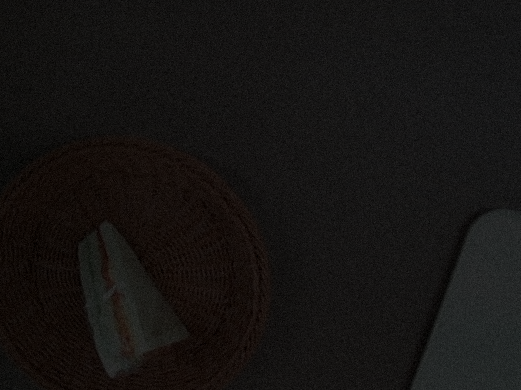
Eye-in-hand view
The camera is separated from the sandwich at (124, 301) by 484mm.
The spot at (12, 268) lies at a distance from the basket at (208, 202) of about 217mm.
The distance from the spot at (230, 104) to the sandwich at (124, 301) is 220mm.
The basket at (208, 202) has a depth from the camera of 546mm.
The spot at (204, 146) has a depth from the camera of 553mm.
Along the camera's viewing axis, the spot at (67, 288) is 566mm out.
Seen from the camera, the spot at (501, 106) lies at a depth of 547mm.
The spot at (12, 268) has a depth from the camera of 543mm.
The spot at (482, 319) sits 581mm from the camera.
